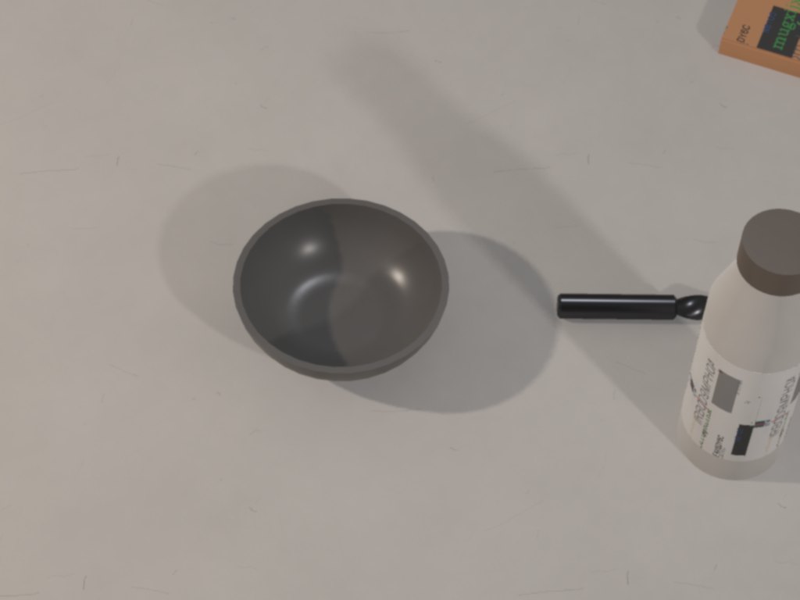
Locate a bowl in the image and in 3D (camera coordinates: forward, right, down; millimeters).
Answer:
[341, 288], at (878, -25, -5)

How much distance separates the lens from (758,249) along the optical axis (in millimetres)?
733

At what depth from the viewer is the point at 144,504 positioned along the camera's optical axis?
2.687 ft

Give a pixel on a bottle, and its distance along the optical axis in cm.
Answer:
(747, 355), 75.9 cm

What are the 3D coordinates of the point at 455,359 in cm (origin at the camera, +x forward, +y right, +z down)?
(86.2, 2.3, 2.5)

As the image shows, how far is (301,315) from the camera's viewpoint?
86.9 cm

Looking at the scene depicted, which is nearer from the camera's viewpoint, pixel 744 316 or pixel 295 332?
pixel 744 316

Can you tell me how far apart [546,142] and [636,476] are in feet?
0.585

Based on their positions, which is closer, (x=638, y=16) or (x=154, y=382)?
(x=154, y=382)

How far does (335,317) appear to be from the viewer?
86.9 cm

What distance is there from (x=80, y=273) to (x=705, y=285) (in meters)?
0.270

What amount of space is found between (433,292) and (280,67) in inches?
6.29

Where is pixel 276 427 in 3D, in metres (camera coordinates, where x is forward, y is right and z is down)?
(0.841, -0.051, 0.052)

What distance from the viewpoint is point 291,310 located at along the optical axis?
870 millimetres

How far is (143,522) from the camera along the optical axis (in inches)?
32.05

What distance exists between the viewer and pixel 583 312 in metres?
0.868

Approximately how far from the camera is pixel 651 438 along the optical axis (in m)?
0.841

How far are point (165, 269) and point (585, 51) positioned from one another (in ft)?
0.752

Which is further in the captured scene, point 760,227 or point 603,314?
point 603,314
